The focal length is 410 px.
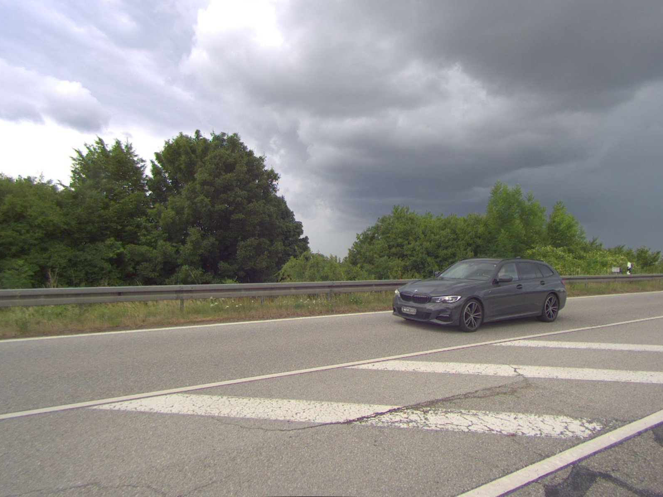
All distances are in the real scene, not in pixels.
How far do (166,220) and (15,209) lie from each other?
5784mm

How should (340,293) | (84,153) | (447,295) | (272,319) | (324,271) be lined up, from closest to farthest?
(272,319)
(447,295)
(340,293)
(324,271)
(84,153)

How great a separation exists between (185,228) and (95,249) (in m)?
4.03

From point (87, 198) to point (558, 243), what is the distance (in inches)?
1103

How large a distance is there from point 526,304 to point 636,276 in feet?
53.8

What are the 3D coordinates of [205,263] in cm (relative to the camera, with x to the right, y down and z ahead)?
(-699, 82, 2234)

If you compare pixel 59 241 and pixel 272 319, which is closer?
pixel 272 319

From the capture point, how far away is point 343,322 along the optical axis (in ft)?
28.5

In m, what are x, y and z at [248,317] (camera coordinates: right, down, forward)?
(-1.86, 1.46, 8.96)

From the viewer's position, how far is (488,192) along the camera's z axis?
2198 cm

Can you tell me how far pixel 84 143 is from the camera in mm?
21382

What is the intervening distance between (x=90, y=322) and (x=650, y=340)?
10183 mm

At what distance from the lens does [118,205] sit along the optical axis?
19562 mm

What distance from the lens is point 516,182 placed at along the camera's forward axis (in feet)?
70.1

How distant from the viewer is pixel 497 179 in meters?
21.8

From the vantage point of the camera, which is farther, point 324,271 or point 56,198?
point 56,198

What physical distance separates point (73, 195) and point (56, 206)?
2064 mm

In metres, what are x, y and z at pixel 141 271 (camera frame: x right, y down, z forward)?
(-8.63, 1.00, 18.09)

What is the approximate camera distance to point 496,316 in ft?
29.2

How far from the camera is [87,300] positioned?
7785mm

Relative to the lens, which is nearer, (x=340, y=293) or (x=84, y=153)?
(x=340, y=293)

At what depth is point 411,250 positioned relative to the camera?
20.9 meters

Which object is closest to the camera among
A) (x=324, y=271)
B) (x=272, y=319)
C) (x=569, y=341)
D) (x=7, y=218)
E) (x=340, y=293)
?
(x=569, y=341)
